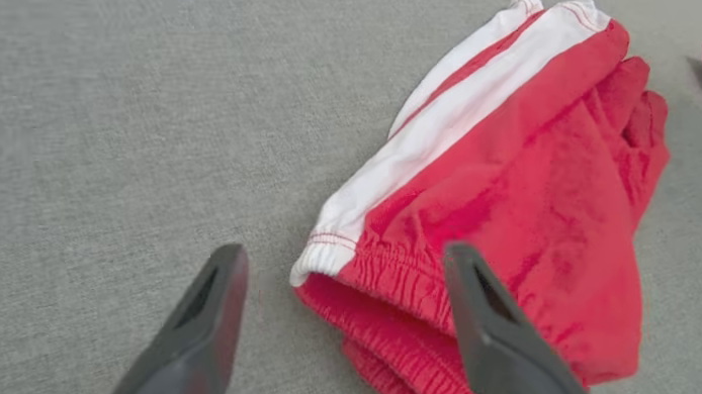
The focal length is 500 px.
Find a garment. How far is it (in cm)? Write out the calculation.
Location: (519, 182)
Endpoints: (408, 97), (631, 375)
Apparent span = √((631 − 408)² + (375 − 97)²) = 356 px
Real span ≈ 17.5 cm
Distance = focal length × real span / apparent span = 500 × 17.5 / 356 = 24.6 cm
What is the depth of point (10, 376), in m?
0.159
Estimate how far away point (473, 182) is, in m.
0.223
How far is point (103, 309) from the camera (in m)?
0.178
